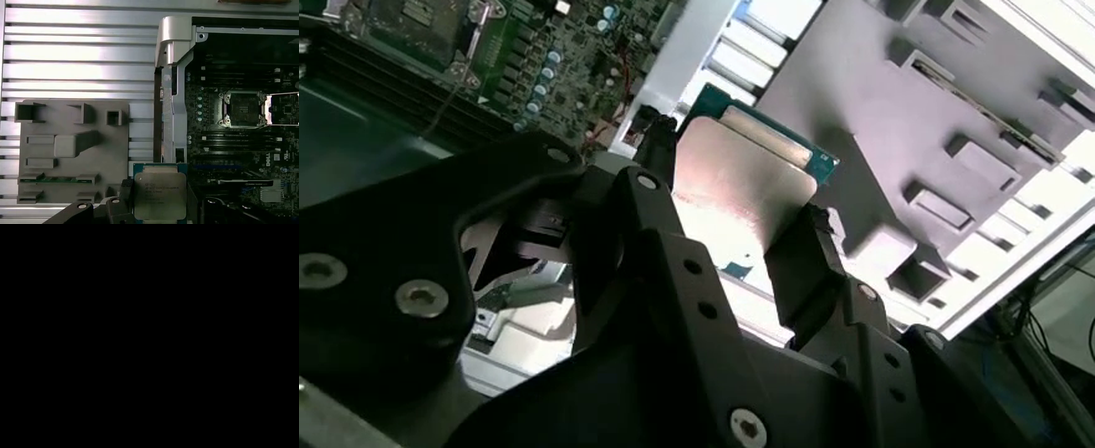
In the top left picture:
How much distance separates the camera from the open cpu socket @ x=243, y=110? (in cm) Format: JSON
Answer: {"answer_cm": 36.8}
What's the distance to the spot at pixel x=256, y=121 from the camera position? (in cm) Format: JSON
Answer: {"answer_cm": 36.7}
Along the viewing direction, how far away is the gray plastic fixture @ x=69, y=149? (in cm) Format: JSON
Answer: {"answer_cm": 23.6}
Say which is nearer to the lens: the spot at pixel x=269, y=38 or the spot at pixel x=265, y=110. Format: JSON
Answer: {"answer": "spot at pixel x=269, y=38"}
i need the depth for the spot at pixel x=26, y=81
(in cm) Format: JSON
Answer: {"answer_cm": 38.5}
